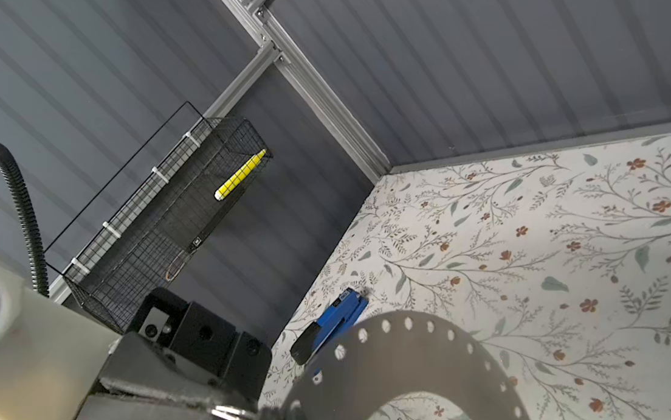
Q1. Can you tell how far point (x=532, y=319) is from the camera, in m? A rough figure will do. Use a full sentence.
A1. Point (x=532, y=319) lies at roughly 0.50 metres from the camera.

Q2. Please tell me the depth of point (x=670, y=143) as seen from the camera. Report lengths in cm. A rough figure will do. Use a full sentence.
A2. In this image, the depth of point (x=670, y=143) is roughly 54 centimetres.

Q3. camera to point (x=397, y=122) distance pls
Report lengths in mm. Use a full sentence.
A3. The distance from the camera to point (x=397, y=122) is 883 millimetres.

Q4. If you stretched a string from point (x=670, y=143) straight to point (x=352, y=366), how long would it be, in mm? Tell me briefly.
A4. Straight-line distance, point (x=670, y=143) to point (x=352, y=366): 576 millimetres.

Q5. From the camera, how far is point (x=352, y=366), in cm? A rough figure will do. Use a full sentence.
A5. Point (x=352, y=366) sits 13 centimetres from the camera.

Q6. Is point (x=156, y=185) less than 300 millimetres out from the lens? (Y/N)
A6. N

